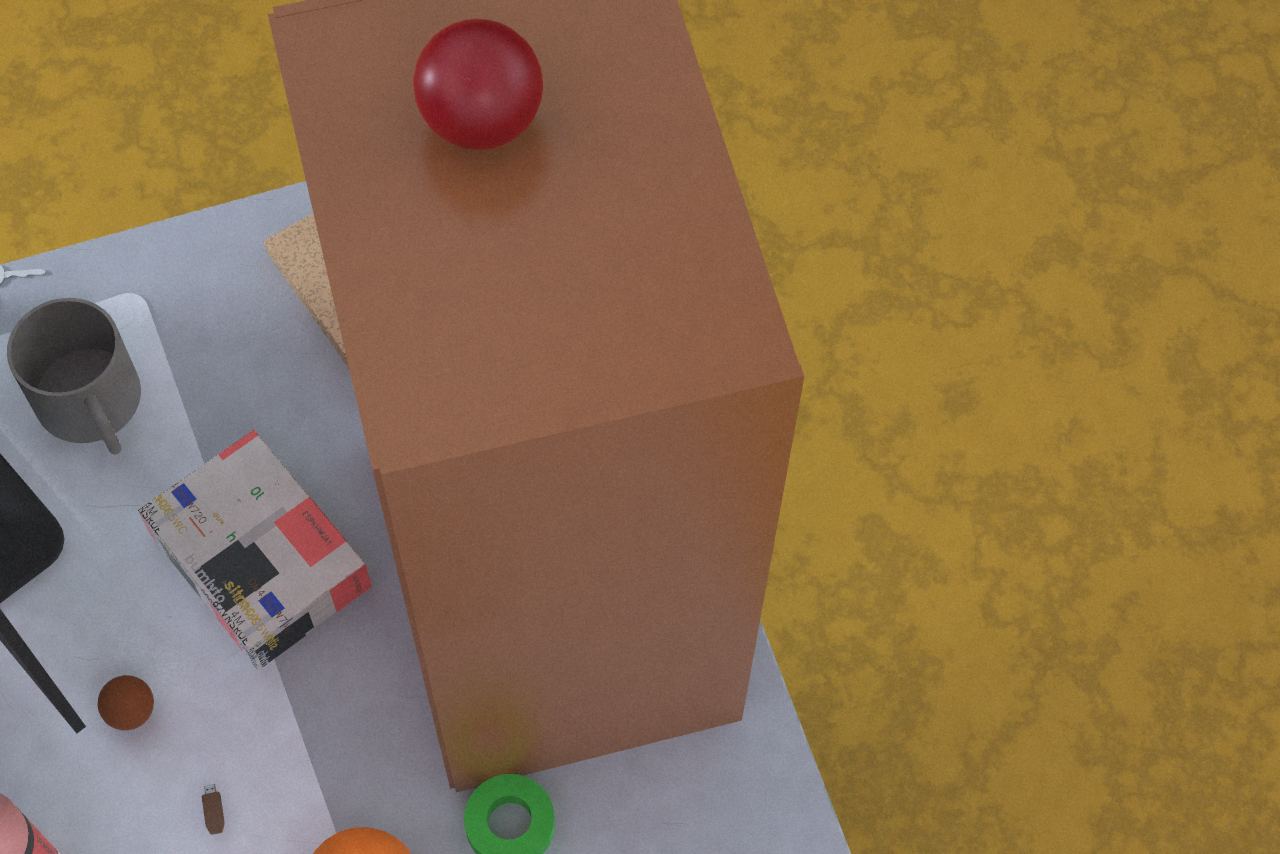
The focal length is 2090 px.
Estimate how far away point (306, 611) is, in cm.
153.2
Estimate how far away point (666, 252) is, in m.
1.077
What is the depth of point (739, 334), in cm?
105.7
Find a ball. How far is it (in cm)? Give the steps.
Location: (478, 84)
Opposite edges: (478, 19), (478, 149)
Size in pixels = 149 - 19 = 130 px
Real size ≈ 6.5 cm
Depth = focal length × real size / size in pixels = 2090 × 6.5 / 130 = 104.5 cm
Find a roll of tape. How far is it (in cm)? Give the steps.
Location: (501, 795)
Opposite edges: (464, 814), (553, 814)
Size in pixels = 553 - 464 = 89 px
Real size ≈ 6.3 cm
Depth = focal length × real size / size in pixels = 2090 × 6.3 / 89 = 147.9 cm
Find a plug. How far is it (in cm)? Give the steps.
Location: (213, 810)
Opposite edges: (209, 785), (216, 833)
Size in pixels = √((216 - 209)² + (833 - 785)²) = 49 px
Real size ≈ 3.4 cm
Depth = focal length × real size / size in pixels = 2090 × 3.4 / 49 = 145.0 cm
